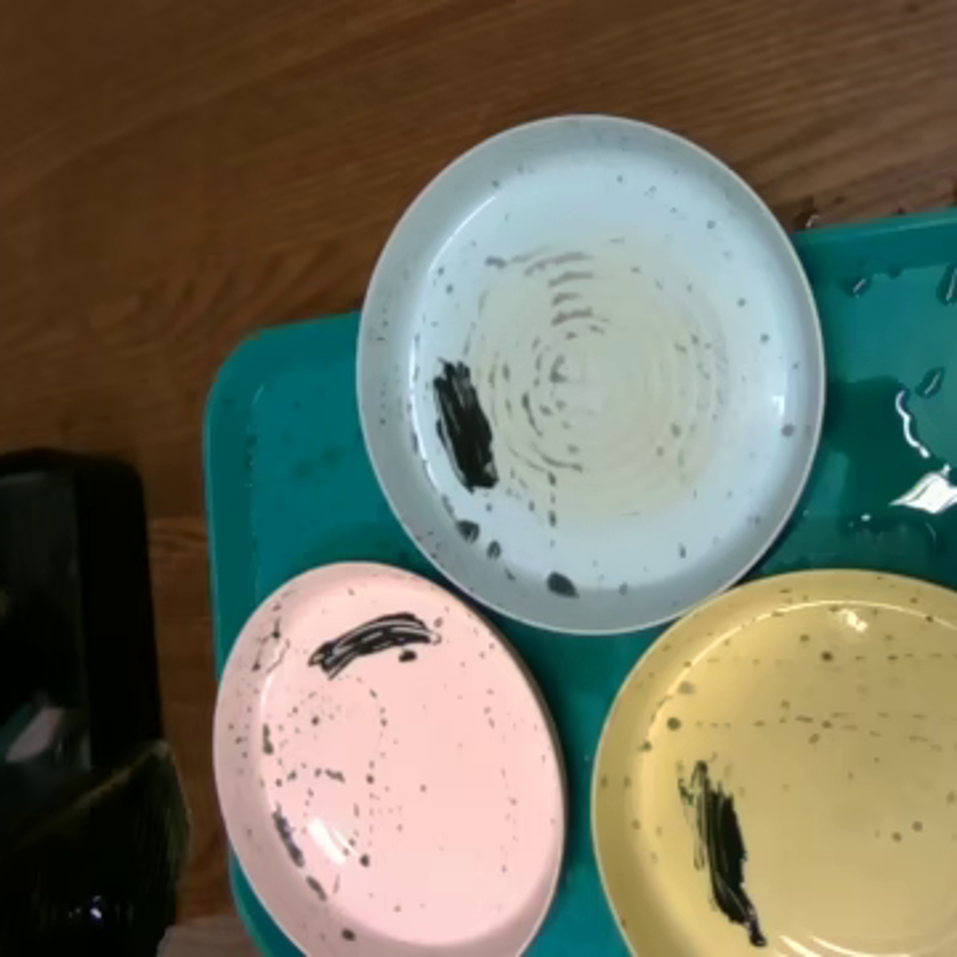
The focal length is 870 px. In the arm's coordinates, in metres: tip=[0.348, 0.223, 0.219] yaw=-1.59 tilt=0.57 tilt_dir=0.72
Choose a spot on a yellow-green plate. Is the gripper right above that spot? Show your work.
Yellow-green plate: pixel (867, 772)
Going straight down, the gripper lands at: (848, 573)
Error right in the image ≈ 0.005 m
Error up in the image ≈ -0.070 m
Image right, in the arm's axes = (cos(yaw), sin(yaw)) = (cos(-1.59), sin(-1.59)) = (-0.019, -1.000)
Image up, in the arm's axes = (-sin(yaw), cos(yaw)) = (1.000, -0.019)
Move = error right × image right + error up × image up = 0.005 × (-0.019, -1.000) + (-0.070) × (1.000, -0.019) = (-0.070, -0.004) m
Target = tip + move = (0.348, 0.223) + (-0.070, -0.004) = (0.278, 0.219) m
Length of the move = √((-0.070)² + (-0.004)²) = 0.070 m
Lined up (within 0.02 m)? 0.070 ≥ 0.02, so no
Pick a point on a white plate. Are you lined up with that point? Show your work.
White plate: pixel (615, 400)
Going straight down, the gripper lands at: (848, 573)
Error right in the image ≈ -0.086 m
Error up in the image ≈ 0.060 m
Image right, in the arm's axes = (cos(yaw), sin(yaw)) = (cos(-1.59), sin(-1.59)) = (-0.019, -1.000)
Image up, in the arm's axes = (-sin(yaw), cos(yaw)) = (1.000, -0.019)
Move = error right × image right + error up × image up = -0.086 × (-0.019, -1.000) + 0.060 × (1.000, -0.019) = (0.062, 0.085) m
Target = tip + move = (0.348, 0.223) + (0.062, 0.085) = (0.410, 0.308) m
Length of the move = √(0.062² + 0.085²) = 0.105 m
Lined up (within 0.02 m)? 0.105 ≥ 0.02, so no
